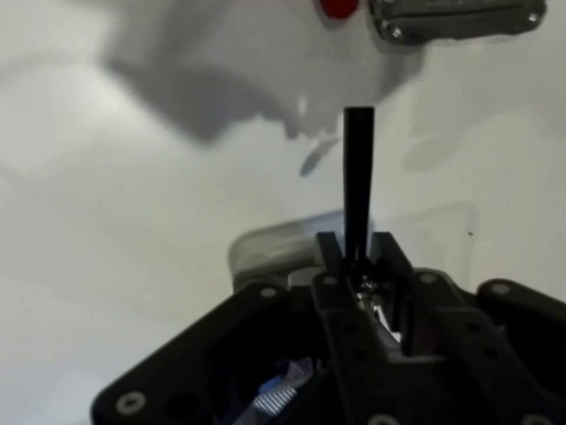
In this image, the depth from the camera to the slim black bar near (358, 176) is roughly 5.9 inches.
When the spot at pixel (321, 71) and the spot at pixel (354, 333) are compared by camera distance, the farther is the spot at pixel (321, 71).
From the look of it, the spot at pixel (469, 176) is 12.2 inches from the camera.
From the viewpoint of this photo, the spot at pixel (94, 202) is 10.0 inches away.
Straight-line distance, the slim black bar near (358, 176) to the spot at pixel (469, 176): 7.6 inches.
